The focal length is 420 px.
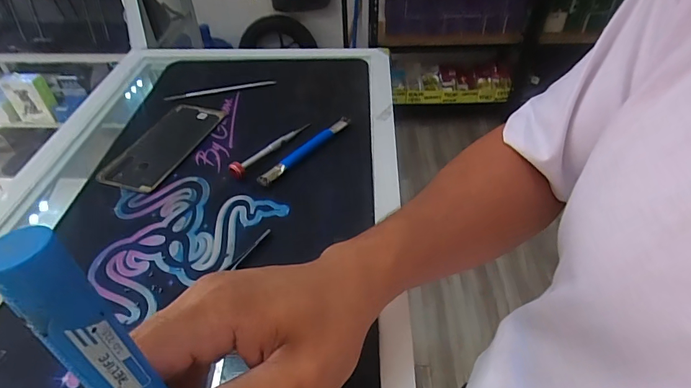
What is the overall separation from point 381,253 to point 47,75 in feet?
5.903

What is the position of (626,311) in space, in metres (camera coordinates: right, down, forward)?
(0.123, 0.051, 0.182)

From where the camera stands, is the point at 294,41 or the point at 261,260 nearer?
the point at 261,260

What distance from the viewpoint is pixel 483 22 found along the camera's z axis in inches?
78.45

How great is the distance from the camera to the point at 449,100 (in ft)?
7.002

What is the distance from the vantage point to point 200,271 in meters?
0.347

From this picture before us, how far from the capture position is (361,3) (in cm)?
232.6

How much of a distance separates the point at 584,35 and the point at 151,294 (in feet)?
7.715

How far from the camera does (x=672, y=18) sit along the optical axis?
21.5 centimetres

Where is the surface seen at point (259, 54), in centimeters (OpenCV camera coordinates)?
(-13.2, -21.4, 64.1)

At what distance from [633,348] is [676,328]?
0.076ft

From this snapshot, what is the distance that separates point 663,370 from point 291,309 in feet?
0.500

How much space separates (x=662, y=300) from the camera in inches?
6.57

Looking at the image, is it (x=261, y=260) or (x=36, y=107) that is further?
(x=36, y=107)

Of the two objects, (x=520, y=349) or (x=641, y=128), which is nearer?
(x=641, y=128)

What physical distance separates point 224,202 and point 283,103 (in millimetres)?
189

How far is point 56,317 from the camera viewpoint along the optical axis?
0.385 feet

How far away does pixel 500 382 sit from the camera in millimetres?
300

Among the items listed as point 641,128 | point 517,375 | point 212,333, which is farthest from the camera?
point 517,375

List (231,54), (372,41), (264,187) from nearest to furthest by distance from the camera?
(264,187) → (231,54) → (372,41)

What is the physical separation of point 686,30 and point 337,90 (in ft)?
1.354

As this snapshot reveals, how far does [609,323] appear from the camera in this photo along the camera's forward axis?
19.1cm

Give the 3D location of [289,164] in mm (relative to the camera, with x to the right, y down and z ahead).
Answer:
(-58, -30, 428)
